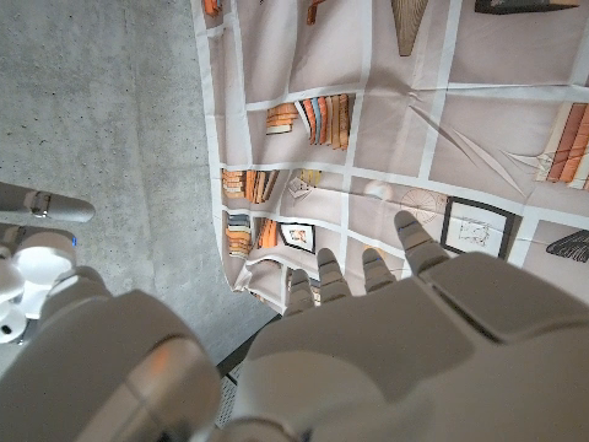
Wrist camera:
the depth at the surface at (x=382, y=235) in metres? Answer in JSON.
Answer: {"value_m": 0.595}
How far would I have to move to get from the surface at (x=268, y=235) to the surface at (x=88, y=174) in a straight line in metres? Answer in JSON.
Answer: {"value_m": 0.513}
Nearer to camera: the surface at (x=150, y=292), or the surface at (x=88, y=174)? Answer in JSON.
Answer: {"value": "surface at (x=88, y=174)"}
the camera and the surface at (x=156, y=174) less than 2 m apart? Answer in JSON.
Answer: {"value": true}
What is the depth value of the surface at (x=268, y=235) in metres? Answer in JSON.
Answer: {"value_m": 0.815}
